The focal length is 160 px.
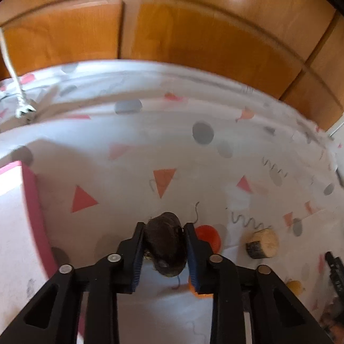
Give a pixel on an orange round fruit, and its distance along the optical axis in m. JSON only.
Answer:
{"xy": [208, 235], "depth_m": 0.126}

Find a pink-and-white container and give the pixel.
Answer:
(7, 225)

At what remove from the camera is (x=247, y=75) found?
272 mm

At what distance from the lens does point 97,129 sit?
0.502 ft

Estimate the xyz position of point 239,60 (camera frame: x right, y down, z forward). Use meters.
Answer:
(0.133, -0.219, 0.243)

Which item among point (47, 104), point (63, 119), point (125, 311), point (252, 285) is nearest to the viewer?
point (252, 285)

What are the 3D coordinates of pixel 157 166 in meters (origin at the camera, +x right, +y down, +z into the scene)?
(-0.015, -0.006, 0.168)

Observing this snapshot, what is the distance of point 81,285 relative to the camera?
0.187 ft

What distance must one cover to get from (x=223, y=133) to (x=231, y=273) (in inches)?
7.24

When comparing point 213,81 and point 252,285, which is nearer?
point 252,285

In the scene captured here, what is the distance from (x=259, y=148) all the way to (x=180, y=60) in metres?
0.20

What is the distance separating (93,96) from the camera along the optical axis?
0.19 m

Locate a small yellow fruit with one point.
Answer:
(295, 287)

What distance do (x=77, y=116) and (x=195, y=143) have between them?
0.458 ft

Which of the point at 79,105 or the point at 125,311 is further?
the point at 79,105

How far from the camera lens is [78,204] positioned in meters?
0.13

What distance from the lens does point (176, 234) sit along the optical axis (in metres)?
0.11

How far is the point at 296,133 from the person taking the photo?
0.810 ft

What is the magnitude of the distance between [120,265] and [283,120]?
1.387 feet

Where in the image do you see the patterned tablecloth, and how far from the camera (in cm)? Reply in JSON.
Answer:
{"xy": [118, 169], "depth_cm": 15.4}

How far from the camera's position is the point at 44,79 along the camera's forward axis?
18.1 centimetres
